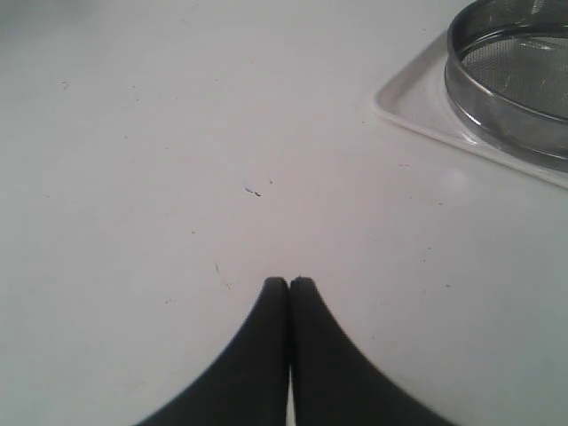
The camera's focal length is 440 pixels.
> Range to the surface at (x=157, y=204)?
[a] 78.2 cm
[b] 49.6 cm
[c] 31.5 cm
c
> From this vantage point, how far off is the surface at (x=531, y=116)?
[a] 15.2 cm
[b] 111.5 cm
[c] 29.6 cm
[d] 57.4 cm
c
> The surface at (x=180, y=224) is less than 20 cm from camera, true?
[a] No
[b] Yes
a
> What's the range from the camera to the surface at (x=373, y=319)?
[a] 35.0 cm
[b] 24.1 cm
b
